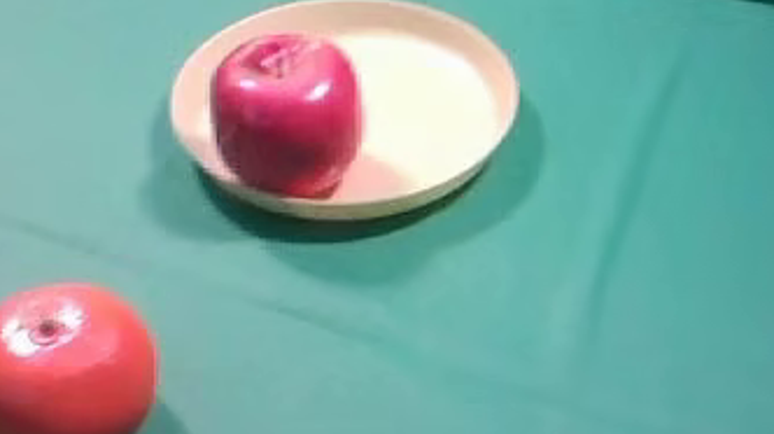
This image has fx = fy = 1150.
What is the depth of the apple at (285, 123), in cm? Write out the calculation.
True size ≈ 7.8 cm
Opposite edges: (285, 33), (285, 194)
Size in pixels = 194 - 33 = 161 px
Depth = focal length * true size / size in pixels = 1150 * 7.8 / 161 = 55.7 cm
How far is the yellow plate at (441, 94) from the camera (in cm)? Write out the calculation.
True size ≈ 18.4 cm
Opposite edges: (171, 108), (516, 108)
Size in pixels = 516 - 171 = 345 px
Depth = focal length * true size / size in pixels = 1150 * 18.4 / 345 = 61.3 cm
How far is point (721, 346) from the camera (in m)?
0.526
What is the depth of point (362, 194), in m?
0.584
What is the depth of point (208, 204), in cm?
58.3
